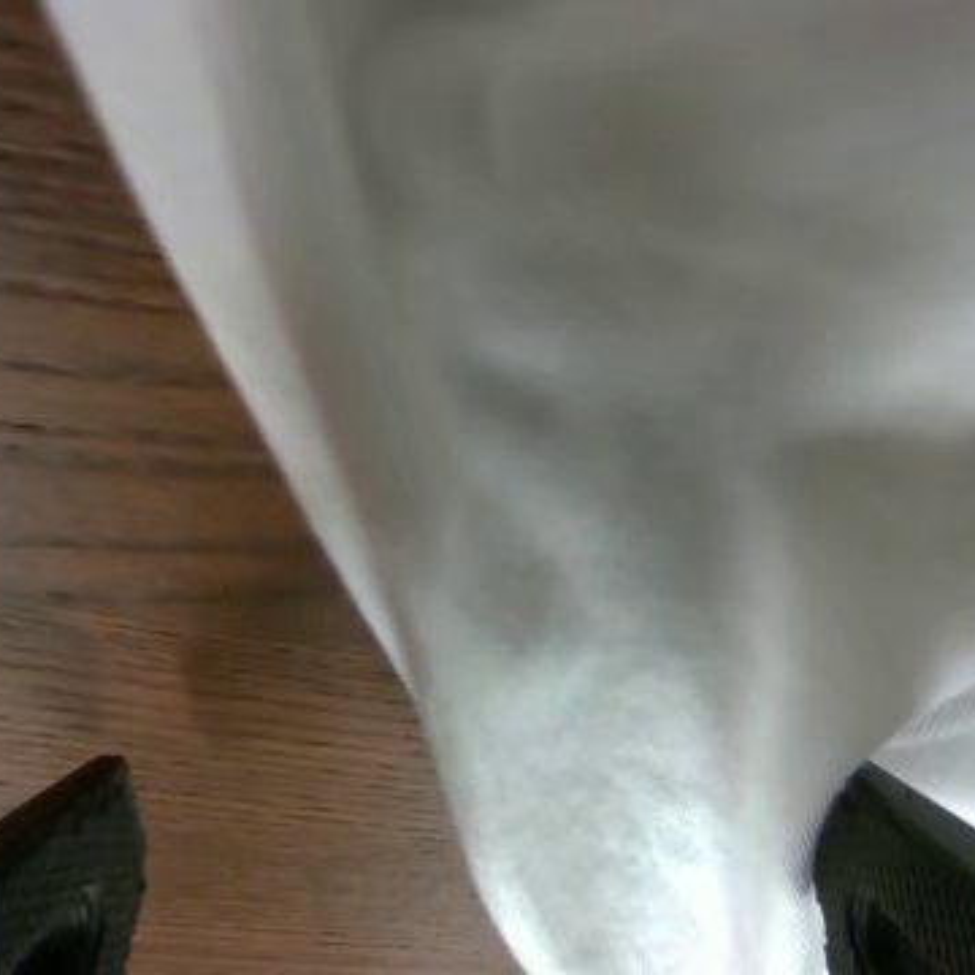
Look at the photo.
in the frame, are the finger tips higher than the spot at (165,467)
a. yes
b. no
b
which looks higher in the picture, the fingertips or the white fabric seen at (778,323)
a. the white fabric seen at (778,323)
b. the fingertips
a
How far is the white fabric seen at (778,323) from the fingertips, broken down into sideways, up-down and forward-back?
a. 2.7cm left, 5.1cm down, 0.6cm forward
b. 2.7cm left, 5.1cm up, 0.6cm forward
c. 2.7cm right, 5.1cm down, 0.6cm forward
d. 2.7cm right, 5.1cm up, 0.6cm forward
d
